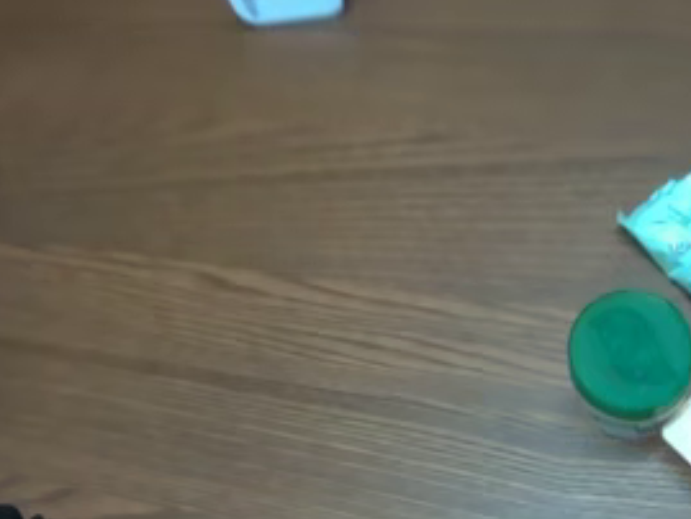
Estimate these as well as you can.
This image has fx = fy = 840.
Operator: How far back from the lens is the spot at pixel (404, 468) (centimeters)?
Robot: 51.3
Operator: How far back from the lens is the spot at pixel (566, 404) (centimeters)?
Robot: 49.4
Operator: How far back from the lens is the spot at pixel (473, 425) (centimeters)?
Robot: 50.8
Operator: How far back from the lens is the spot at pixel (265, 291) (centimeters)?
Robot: 59.2
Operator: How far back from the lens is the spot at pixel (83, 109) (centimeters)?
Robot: 71.0
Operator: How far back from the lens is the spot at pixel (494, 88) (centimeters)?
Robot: 59.6
